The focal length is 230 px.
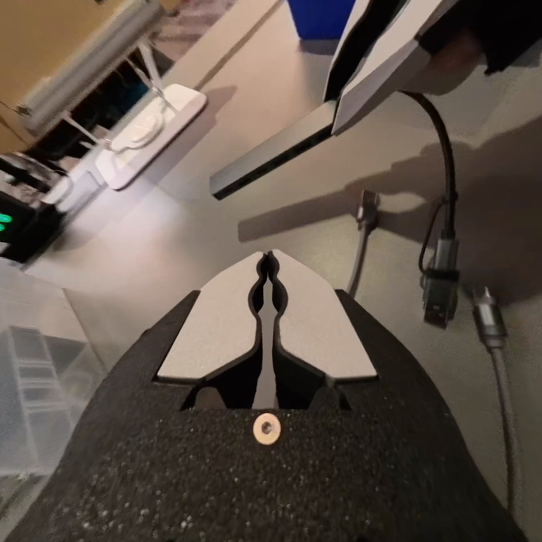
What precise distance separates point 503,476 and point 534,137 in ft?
0.743

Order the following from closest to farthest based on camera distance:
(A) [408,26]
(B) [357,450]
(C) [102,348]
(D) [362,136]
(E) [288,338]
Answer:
(B) [357,450], (E) [288,338], (A) [408,26], (D) [362,136], (C) [102,348]

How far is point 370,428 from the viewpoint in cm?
4.9

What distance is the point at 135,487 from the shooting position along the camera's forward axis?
4.1cm

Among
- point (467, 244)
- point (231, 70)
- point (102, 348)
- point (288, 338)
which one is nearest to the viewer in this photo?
point (288, 338)

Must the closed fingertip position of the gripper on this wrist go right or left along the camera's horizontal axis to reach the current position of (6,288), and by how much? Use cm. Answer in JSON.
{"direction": "left", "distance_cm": 28.0}

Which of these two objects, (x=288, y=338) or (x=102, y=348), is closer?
(x=288, y=338)

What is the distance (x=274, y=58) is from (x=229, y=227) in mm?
308

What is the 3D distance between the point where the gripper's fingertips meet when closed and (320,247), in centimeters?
7.7

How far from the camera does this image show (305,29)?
331mm

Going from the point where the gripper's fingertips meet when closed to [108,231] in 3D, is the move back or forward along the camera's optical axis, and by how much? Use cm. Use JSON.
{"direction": "forward", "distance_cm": 20.2}

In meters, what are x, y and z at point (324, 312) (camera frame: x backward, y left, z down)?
(-0.084, -0.020, 0.015)

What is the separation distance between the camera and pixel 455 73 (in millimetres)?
123

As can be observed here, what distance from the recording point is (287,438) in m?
0.048

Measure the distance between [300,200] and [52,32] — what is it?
1.103ft

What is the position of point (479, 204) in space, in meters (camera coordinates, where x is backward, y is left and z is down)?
(-0.168, -0.154, -0.049)

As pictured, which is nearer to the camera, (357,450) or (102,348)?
(357,450)

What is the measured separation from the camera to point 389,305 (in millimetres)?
165

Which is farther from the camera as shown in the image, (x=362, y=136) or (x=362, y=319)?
(x=362, y=136)

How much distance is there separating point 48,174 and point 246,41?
276.0cm

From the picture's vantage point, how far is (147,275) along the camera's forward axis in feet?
0.900

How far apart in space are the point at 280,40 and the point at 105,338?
512 mm

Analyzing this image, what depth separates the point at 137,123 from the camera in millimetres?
440

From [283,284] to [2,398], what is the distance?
0.201 meters

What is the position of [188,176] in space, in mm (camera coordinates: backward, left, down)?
(-323, 118, -134)

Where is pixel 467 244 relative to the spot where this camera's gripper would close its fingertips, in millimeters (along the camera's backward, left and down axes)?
(-18, -141, -9)

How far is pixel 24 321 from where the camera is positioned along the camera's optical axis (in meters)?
0.219
